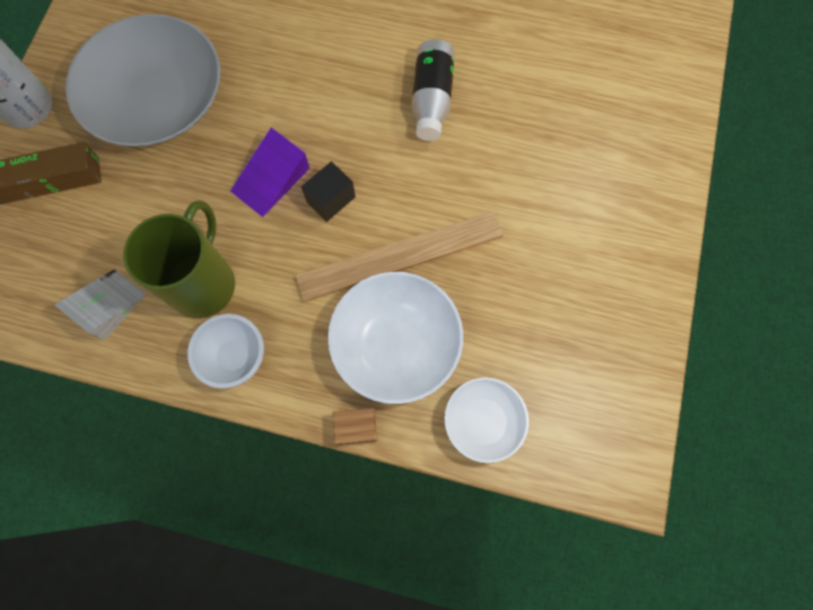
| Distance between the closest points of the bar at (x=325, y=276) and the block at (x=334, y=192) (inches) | 2.2 inches |
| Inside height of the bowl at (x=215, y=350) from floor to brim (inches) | 1.0 inches |
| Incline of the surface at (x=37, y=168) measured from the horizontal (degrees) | 0 degrees |
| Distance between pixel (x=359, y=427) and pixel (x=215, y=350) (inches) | 7.5 inches |
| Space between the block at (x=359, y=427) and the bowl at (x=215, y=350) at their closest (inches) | 3.7 inches |
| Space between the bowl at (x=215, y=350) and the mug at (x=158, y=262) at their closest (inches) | 0.6 inches |
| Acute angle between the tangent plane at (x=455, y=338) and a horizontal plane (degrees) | 60 degrees |
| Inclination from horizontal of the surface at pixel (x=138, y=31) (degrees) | 52 degrees |
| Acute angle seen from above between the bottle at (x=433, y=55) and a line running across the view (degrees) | 85 degrees |
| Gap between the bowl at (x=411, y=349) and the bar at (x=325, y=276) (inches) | 1.0 inches |
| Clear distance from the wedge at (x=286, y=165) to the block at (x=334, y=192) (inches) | 1.1 inches |
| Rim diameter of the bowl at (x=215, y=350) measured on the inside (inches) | 2.9 inches |
